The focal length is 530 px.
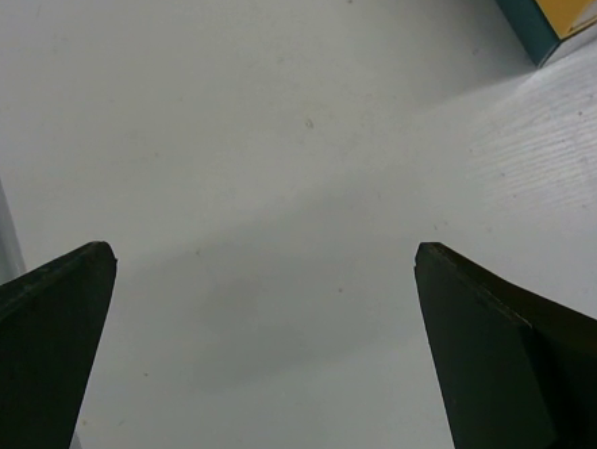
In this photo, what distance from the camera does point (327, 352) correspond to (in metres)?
0.418

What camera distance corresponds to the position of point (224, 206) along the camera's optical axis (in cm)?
43.4

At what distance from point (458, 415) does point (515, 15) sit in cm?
30.8

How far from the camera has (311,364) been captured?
0.423m

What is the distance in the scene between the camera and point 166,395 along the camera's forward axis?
18.09 inches

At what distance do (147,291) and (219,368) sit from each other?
9.1cm

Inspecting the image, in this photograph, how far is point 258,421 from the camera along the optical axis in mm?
438

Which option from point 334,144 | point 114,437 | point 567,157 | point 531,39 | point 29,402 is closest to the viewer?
point 29,402

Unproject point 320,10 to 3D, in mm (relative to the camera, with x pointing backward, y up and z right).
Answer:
(-403, 167, 17)

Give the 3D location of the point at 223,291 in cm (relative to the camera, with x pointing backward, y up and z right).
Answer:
(-43.9, -5.5, -6.2)

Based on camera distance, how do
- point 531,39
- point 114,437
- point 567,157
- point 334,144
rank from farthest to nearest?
point 114,437, point 334,144, point 567,157, point 531,39

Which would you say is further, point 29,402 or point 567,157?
point 567,157

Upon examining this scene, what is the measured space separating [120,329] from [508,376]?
0.429 meters

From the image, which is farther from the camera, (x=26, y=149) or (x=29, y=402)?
(x=26, y=149)

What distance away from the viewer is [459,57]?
1.240 feet

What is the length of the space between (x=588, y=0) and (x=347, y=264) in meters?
0.242

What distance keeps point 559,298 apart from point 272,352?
21.7cm

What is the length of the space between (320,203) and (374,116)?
0.078 m

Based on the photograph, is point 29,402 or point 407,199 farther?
point 407,199

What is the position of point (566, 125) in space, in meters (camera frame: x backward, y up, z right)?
(-0.363, 0.068, 0.184)

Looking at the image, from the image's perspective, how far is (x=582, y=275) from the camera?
36.7 cm

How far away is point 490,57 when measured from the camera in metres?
0.373

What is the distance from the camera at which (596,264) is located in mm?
364
